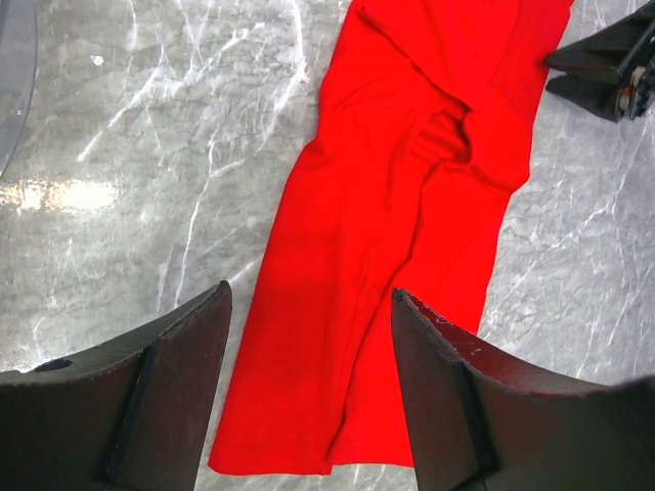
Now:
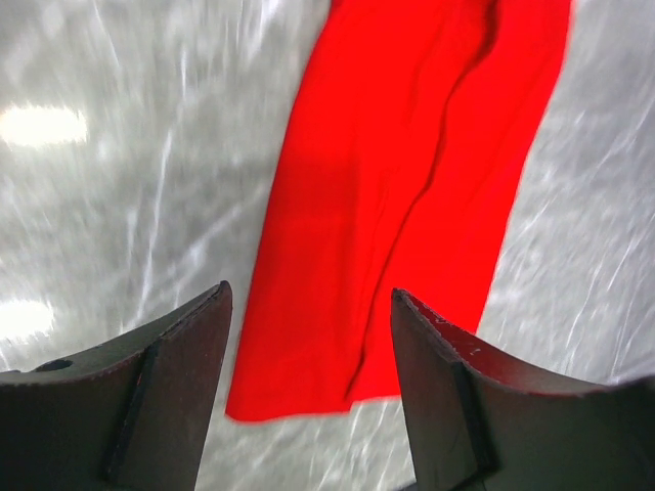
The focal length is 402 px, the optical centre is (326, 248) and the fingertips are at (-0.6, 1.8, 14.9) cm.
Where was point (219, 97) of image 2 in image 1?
[238, 172]
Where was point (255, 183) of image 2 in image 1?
[265, 241]
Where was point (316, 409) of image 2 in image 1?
[297, 468]
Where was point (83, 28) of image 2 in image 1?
[136, 120]
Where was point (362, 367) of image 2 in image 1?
[343, 428]
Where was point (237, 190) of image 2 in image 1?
[251, 247]
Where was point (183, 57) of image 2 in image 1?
[211, 140]
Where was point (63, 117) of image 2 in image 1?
[115, 188]
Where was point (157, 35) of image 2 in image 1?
[190, 122]
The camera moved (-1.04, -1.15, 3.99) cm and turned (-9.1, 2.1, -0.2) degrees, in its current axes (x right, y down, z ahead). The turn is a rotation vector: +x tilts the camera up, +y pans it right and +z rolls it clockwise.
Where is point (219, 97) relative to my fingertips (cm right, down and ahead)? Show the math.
Match in image 1: (238, 172)
Lens distortion: small
Without the rotation = (238, 172) rotated by (9.1, -2.1, 0.2) degrees = (218, 102)
Shift in y = 102 − 97 = 5 px, too small to triangulate
Depth ≈ 24.6 cm
Right of the camera = (x − centre x) × depth ÷ focal length = (219 − 326) × 24.6 ÷ 402 = -6.5 cm
Down from the camera = (y − centre y) × depth ÷ focal length = (97 − 248) × 24.6 ÷ 402 = -9.2 cm
From the fingertips = (right, down, depth) − fingertips = (-6.5, -9.2, 24.6) − (-0.6, 1.8, 14.9) = (-5.9, -11.0, 9.7) cm
Between the fingers? no
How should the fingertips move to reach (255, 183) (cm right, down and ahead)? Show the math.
Match in image 1: (265, 241)
Lens distortion: small
Without the rotation = (265, 241) rotated by (9.1, -2.1, 0.2) degrees = (249, 176)
Shift in y = 176 − 183 = -7 px, too small to triangulate
Depth ≈ 26.7 cm
Right of the camera = (x − centre x) × depth ÷ focal length = (255 − 326) × 26.7 ÷ 402 = -4.7 cm
Down from the camera = (y − centre y) × depth ÷ focal length = (183 − 248) × 26.7 ÷ 402 = -4.3 cm
From the fingertips = (right, down, depth) − fingertips = (-4.7, -4.3, 26.7) − (-0.6, 1.8, 14.9) = (-4.1, -6.1, 11.8) cm
Between the fingers? no
